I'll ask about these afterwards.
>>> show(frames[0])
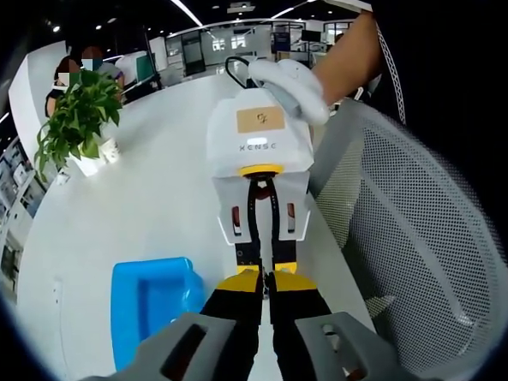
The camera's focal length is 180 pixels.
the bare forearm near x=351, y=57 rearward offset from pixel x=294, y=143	79 millimetres.
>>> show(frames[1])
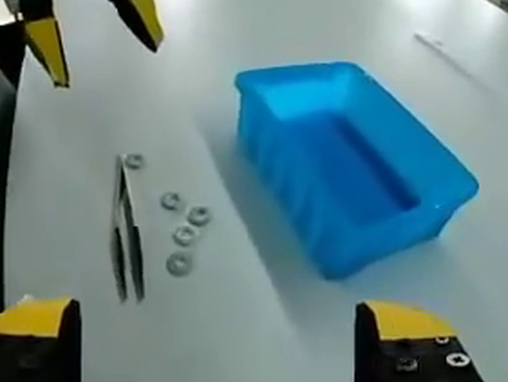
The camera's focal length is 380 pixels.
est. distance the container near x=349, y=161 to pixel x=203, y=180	121 millimetres.
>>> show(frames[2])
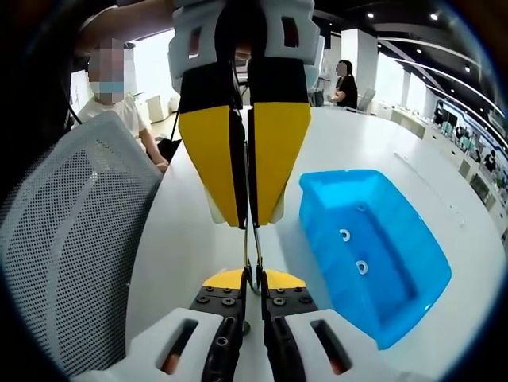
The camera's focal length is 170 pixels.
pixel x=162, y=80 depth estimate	2936 millimetres.
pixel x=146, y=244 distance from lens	156 millimetres.
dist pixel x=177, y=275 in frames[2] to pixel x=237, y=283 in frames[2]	83 millimetres.
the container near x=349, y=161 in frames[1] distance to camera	308 millimetres.
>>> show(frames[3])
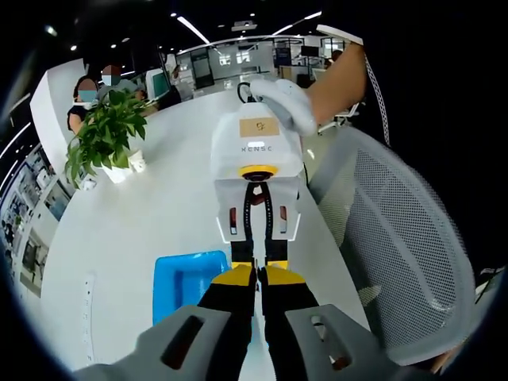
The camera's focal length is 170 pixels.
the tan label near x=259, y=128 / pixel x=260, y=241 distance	227 millimetres.
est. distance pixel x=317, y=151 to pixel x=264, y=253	1699 millimetres.
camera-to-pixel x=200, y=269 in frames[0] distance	220 millimetres.
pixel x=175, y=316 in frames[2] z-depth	49 millimetres.
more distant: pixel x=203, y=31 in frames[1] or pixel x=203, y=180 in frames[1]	Pixel x=203, y=31 in frames[1].
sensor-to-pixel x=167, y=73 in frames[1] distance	370 millimetres.
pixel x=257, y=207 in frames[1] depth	266 millimetres.
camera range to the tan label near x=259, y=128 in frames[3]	102 millimetres.
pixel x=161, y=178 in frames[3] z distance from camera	466 millimetres.
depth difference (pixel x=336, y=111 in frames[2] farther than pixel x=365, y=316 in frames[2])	595 millimetres.
